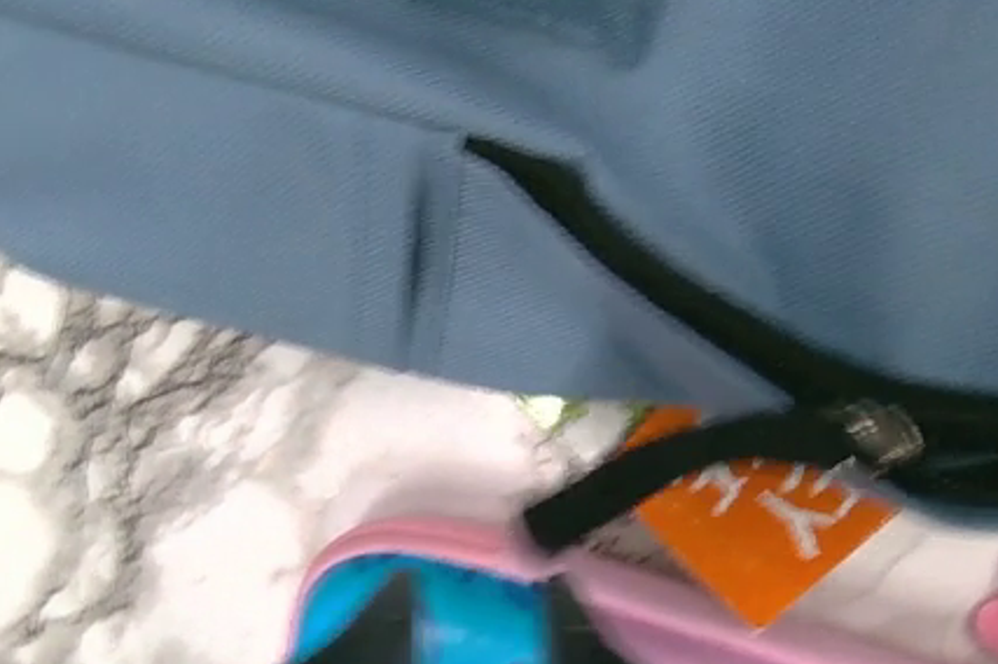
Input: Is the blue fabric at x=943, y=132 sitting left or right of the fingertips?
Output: right
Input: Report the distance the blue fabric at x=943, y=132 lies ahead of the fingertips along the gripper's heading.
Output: ~44mm
